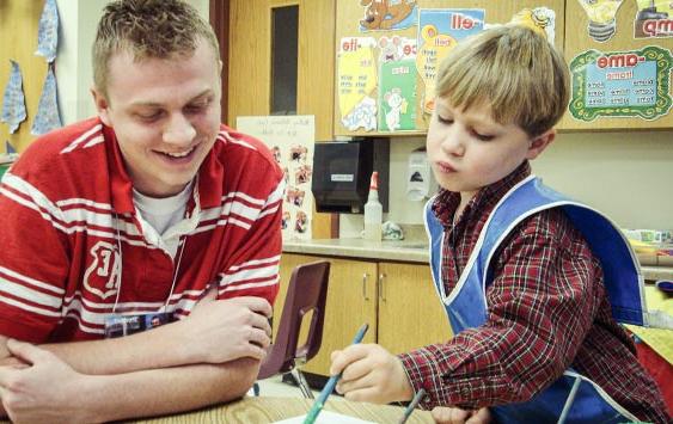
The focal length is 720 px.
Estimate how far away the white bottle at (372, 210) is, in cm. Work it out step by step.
Edge pixels: (374, 171), (372, 240)
Physical size ≈ 36.3 cm
Size in pixels = √((374 - 372)² + (240 - 171)²) = 69 px
Distance from the camera = focal length × physical size / size in pixels = 720 × 36.3 / 69 = 378.8 cm
